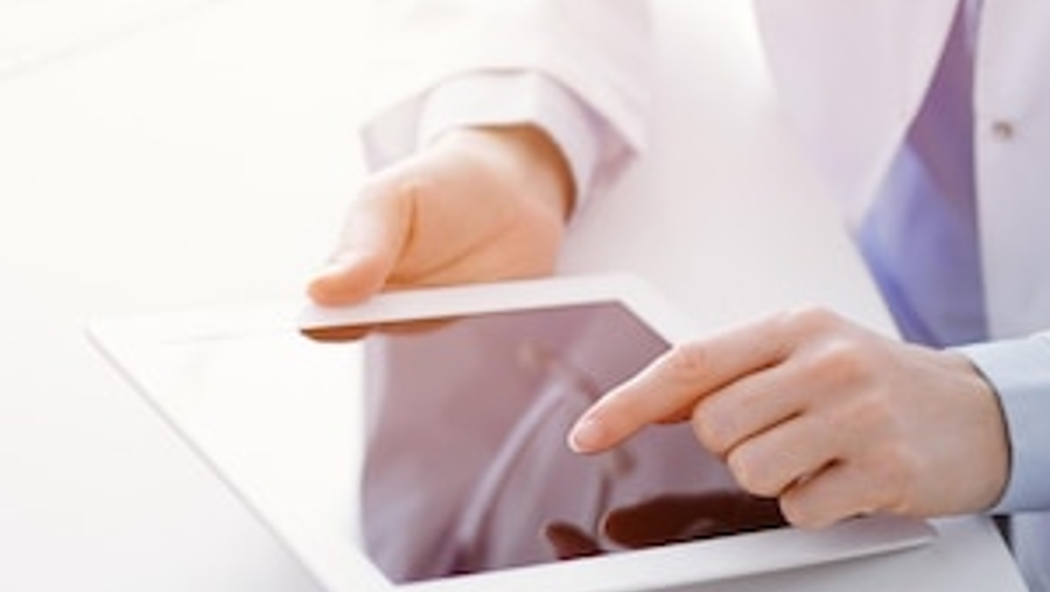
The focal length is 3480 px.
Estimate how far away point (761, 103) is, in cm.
138.6
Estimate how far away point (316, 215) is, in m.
1.255
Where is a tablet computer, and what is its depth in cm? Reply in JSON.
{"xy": [463, 450], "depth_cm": 110.4}
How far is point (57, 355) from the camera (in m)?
1.170
